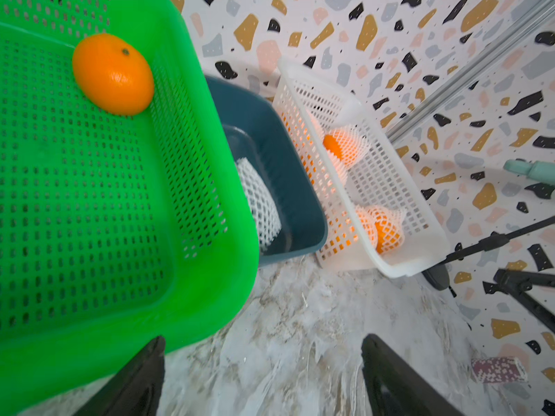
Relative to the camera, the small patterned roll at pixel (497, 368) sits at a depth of 45.0 cm.
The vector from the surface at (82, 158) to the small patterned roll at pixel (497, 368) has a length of 72.1 cm.
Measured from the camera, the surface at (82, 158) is 22.0 cm away.
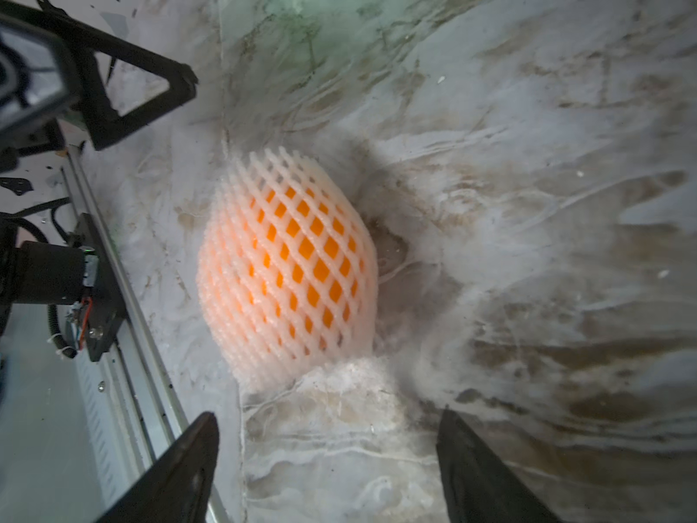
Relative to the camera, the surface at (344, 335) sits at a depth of 11.0 cm.
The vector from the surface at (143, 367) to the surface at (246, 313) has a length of 22.7 cm.
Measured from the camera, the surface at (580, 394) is 10.9 cm away.
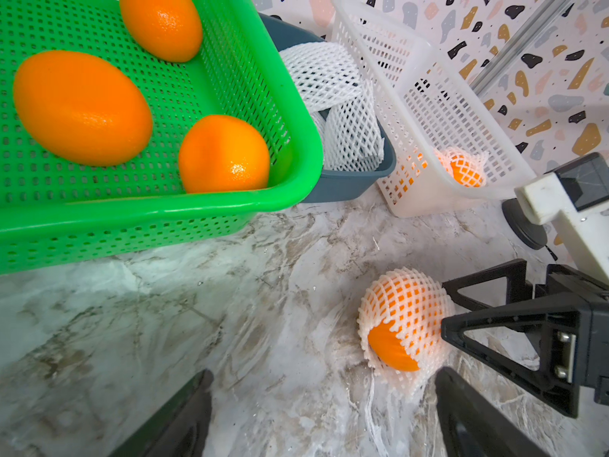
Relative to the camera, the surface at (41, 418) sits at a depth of 14.4 cm.
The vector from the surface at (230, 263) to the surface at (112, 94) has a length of 14.1 cm.
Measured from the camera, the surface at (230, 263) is 22.6 cm away.
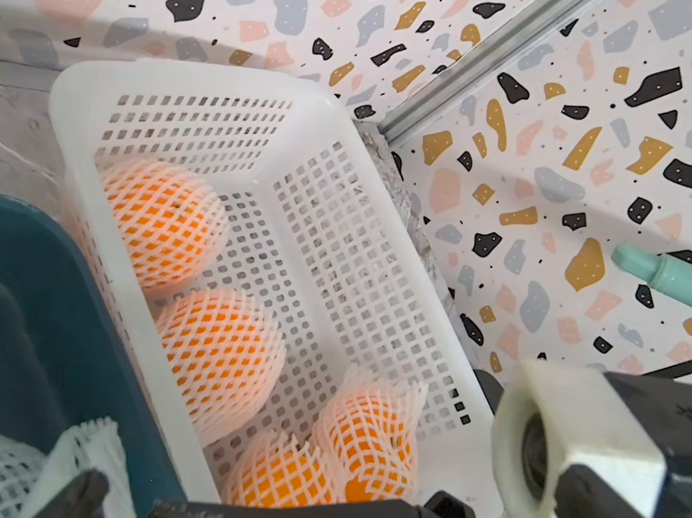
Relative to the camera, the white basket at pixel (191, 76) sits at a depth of 32.0 cm.
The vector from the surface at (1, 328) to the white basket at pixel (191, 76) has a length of 17.5 cm.
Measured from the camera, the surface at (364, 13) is 47.8 cm away.
